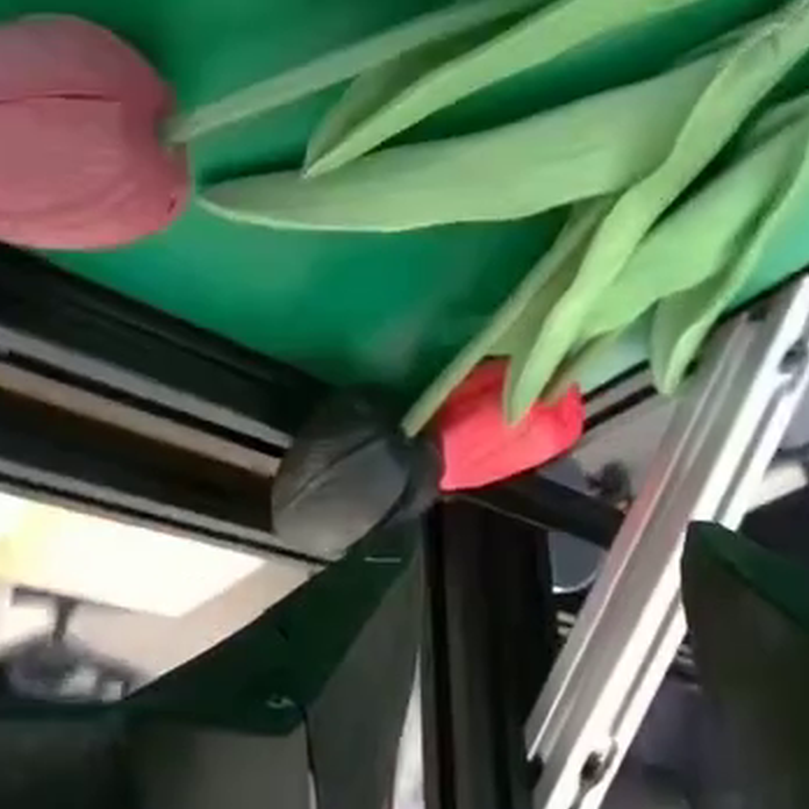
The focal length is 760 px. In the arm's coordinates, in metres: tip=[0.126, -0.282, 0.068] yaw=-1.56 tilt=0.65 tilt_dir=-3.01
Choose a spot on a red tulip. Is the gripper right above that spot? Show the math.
Red tulip: pixel (19, 156)
Spot straight below the gripper: (480, 218)
Offset right in the picture ~ -0.070 m
Offset up in the picture ~ 0.032 m
Picture right, in the arm's axes = (cos(yaw), sin(yaw)) = (cos(-1.56), sin(-1.56)) = (0.011, -1.000)
Picture up, in the arm's axes = (-sin(yaw), cos(yaw)) = (1.000, 0.011)
Move = offset right * picture right + offset up * picture up = -0.070 * (0.011, -1.000) + 0.032 * (1.000, 0.011) = (0.031, 0.070) m
Target = tip + move = (0.126, -0.282) + (0.031, 0.070) = (0.157, -0.212) m
Distance to move = sqrt(0.031**2 + 0.070**2) = 0.077 m
Lined up (within 0.02 m)? 0.077 >= 0.02, so no
